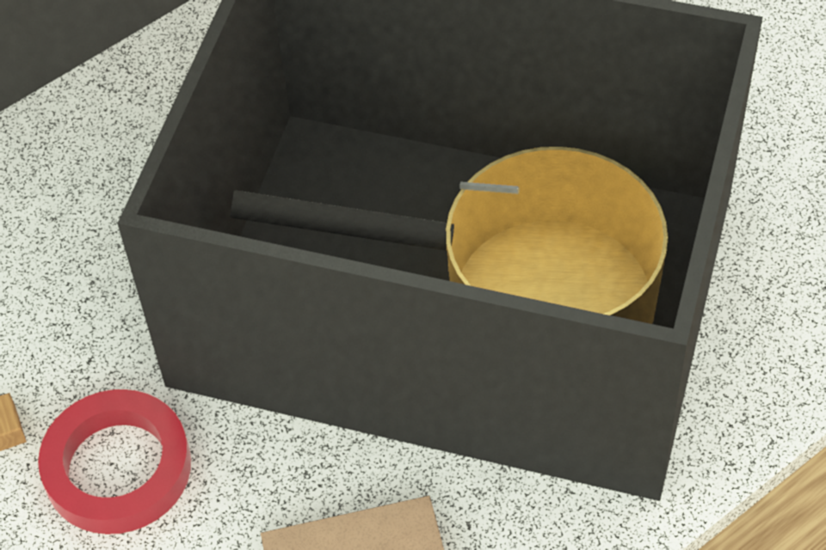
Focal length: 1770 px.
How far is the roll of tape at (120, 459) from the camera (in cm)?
133.3
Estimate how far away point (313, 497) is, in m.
1.350
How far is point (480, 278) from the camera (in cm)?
145.1
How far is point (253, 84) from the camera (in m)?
1.437
